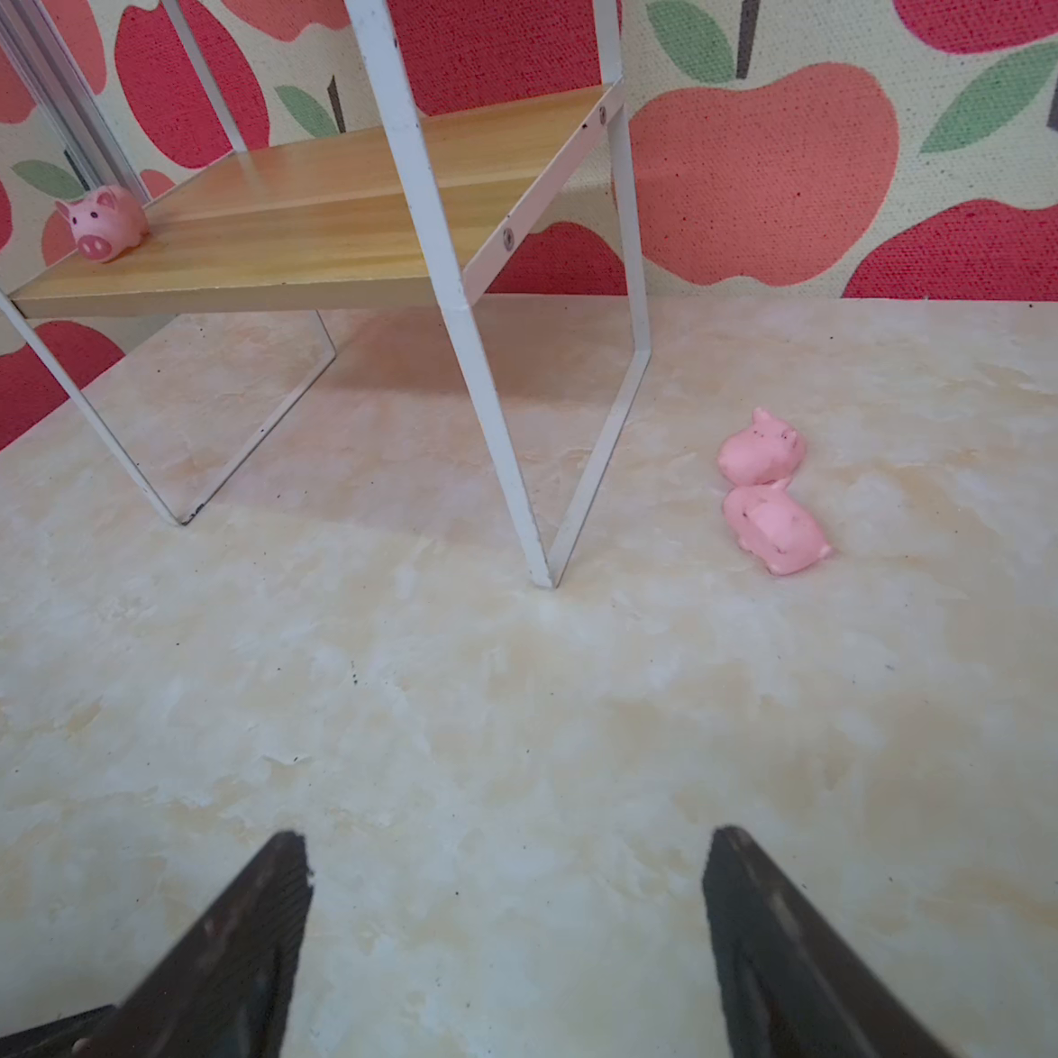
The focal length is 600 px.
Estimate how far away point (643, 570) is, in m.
0.311
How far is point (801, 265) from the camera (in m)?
0.445
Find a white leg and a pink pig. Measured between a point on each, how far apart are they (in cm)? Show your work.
White leg: pixel (487, 403), depth ≈ 23.5 cm
Pink pig: pixel (109, 223), depth ≈ 31.9 cm
Offset across the image ≈ 22.7 cm
Depth offset = 31.9 − 23.5 = 8.4 cm
Straight-line distance = √(offset across the image² + depth offset²) = √(22.7² + 8.4²) = 24.2 cm
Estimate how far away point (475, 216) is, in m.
0.235
